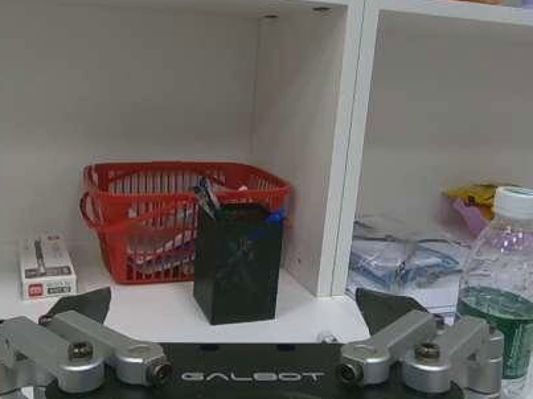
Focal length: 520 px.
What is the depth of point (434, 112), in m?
0.887
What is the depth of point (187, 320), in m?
0.540
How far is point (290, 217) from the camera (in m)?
0.670
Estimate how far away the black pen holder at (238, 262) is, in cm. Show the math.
Physical size ≈ 12.9 cm
Endpoints: (235, 322), (241, 205)
Apparent size = √((241 - 235)² + (322 - 205)²) = 117 px
Depth = focal length × physical size / apparent size = 520 × 12.9 / 117 = 57.3 cm
